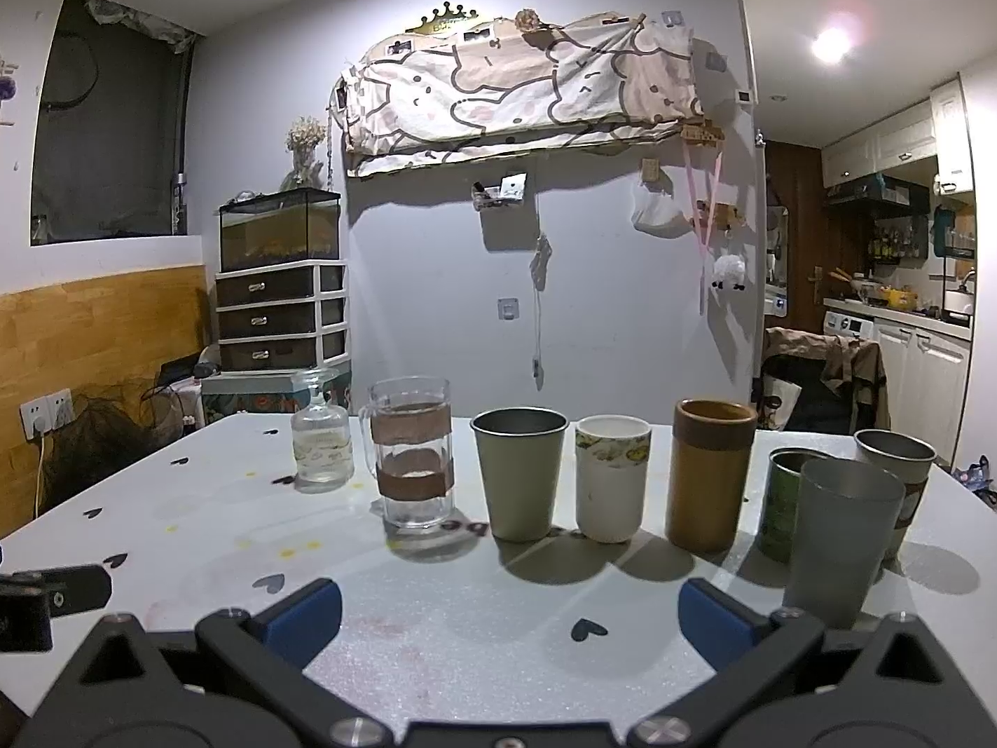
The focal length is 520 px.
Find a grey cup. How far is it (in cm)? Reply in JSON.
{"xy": [848, 539], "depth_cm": 26.2}
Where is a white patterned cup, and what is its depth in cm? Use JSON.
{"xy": [612, 477], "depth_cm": 40.2}
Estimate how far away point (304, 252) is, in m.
1.148
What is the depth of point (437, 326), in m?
1.351
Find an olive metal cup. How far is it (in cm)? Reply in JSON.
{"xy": [519, 474], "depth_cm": 41.3}
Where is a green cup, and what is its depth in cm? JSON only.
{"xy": [784, 500], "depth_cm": 37.7}
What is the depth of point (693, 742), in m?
0.054
